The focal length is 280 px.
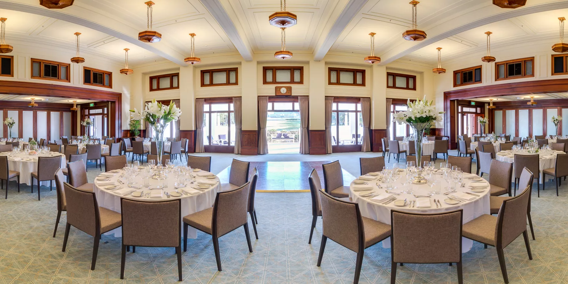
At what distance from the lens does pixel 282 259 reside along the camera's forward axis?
112 inches

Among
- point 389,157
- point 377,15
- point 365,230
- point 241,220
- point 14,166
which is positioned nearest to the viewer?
point 365,230

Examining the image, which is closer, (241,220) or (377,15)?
(241,220)

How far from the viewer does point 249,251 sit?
9.82 ft

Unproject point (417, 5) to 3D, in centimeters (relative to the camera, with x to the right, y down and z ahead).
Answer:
(349, -357, 722)

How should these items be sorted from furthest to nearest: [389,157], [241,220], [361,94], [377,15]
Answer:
[361,94]
[389,157]
[377,15]
[241,220]

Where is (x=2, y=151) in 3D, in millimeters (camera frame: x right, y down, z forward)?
(-7385, 238, 7234)

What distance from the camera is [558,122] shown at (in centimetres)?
1430

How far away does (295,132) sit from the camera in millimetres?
13656

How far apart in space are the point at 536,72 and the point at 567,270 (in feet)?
36.7

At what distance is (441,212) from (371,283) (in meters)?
0.88

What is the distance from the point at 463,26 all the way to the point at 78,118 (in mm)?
19381

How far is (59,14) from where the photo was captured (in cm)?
659

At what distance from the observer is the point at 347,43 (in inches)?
414

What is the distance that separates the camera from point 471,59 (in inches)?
481

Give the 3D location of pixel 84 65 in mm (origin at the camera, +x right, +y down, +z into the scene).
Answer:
(-8403, -3236, 11602)

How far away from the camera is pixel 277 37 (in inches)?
394

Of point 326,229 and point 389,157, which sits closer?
point 326,229

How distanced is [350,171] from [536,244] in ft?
15.8

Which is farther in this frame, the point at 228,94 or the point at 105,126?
the point at 105,126

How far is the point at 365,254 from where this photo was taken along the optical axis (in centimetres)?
291

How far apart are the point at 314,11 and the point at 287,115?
553cm

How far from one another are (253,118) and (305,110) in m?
2.30
